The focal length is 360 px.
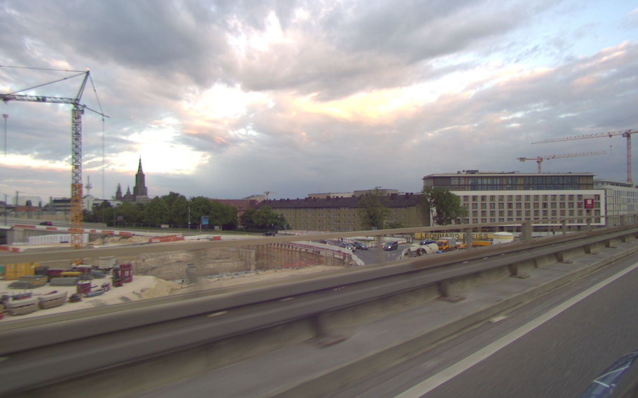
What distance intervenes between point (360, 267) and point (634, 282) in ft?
159

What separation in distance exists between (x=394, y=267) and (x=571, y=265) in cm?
5298

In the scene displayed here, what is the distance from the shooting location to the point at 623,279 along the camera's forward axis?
7303 millimetres

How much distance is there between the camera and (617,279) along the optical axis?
7.28 meters

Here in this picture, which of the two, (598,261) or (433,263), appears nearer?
(598,261)

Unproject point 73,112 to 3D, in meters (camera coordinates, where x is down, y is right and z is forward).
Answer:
(-14.51, -42.78, 62.81)

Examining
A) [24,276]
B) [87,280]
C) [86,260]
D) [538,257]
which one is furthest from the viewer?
[86,260]

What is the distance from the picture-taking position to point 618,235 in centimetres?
1190

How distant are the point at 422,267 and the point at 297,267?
991 inches

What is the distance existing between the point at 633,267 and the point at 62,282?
51872mm

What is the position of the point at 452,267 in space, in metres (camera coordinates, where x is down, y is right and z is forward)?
(10.09, 20.43, 55.94)

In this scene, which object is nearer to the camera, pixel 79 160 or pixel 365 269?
pixel 365 269

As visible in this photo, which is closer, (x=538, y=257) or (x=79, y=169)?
(x=538, y=257)

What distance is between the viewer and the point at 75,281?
43.2 metres

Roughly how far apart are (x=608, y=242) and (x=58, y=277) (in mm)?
55787

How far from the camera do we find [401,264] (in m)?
63.0

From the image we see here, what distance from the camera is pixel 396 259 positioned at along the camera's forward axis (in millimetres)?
68985

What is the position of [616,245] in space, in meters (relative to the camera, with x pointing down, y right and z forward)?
(1.42, 9.43, 11.70)

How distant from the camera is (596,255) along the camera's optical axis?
9512 mm

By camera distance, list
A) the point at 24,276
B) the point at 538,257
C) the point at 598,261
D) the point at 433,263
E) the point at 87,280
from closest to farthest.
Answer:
the point at 538,257 → the point at 598,261 → the point at 433,263 → the point at 24,276 → the point at 87,280

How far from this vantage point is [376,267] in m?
58.8

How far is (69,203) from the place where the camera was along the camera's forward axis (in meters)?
62.3

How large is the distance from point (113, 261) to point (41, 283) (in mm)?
34140
